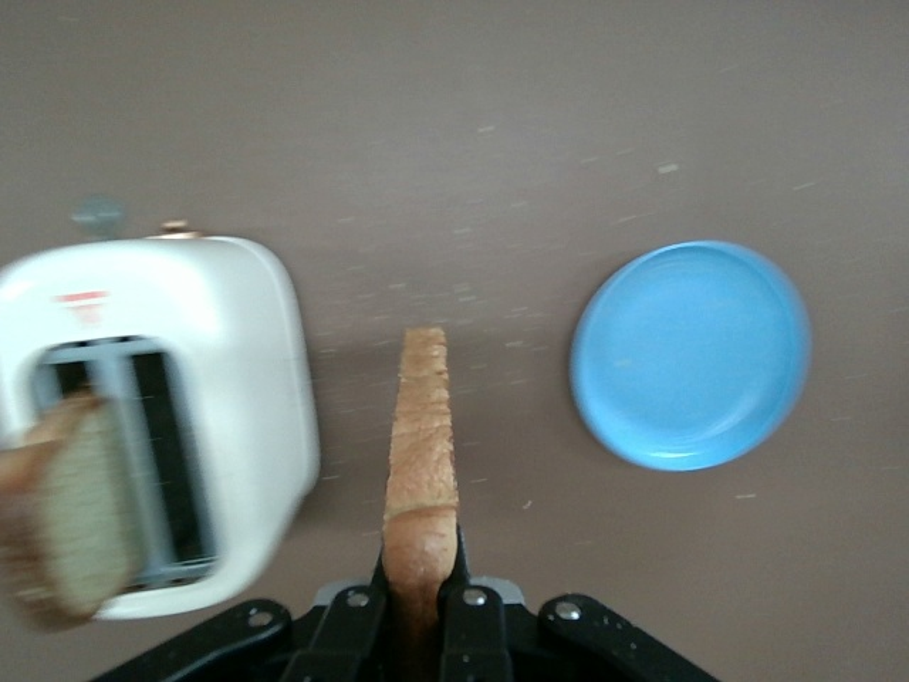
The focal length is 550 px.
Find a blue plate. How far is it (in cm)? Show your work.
Location: (692, 347)
Endpoints: (690, 242), (690, 469)
Apparent span = 469 − 242 = 227 px
Physical span ≈ 19.7 cm
Distance from the camera = focal length × physical span ÷ apparent span = 550 × 19.7 ÷ 227 = 47.7 cm
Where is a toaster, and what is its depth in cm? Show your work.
Location: (181, 330)
Endpoints: (134, 239), (180, 610)
Apparent span = √((180 − 134)² + (610 − 239)²) = 374 px
Physical span ≈ 21.7 cm
Distance from the camera = focal length × physical span ÷ apparent span = 550 × 21.7 ÷ 374 = 31.9 cm
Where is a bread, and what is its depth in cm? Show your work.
Location: (71, 554)
Endpoints: (46, 414), (82, 621)
Apparent span = √((82 − 46)² + (621 − 414)²) = 210 px
Physical span ≈ 10.4 cm
Distance from the camera = focal length × physical span ÷ apparent span = 550 × 10.4 ÷ 210 = 27.2 cm
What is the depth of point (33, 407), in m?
0.30
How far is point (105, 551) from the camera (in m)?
0.29
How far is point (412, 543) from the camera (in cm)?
12.2
